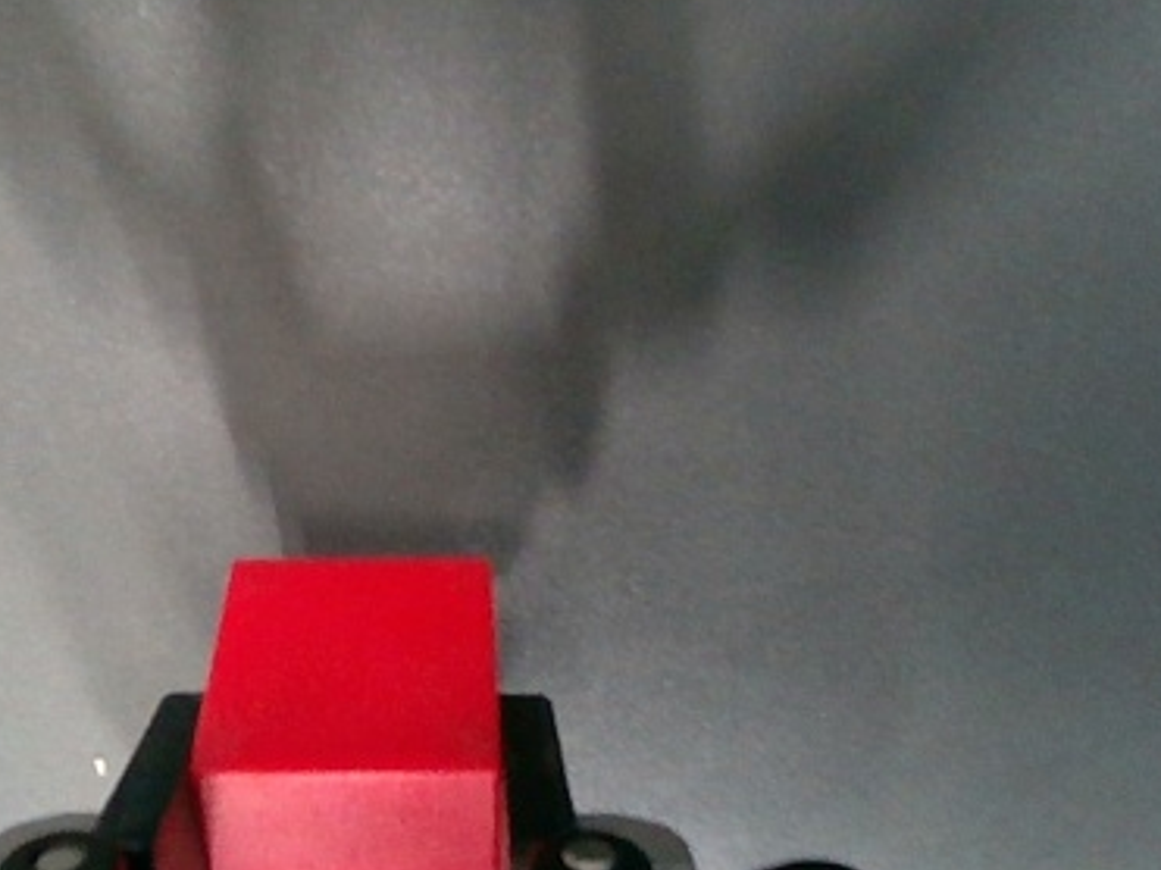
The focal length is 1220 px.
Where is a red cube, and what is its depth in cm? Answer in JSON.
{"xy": [345, 746], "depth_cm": 13.9}
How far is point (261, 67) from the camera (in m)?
0.136
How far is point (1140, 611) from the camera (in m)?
0.189
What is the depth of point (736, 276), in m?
0.153
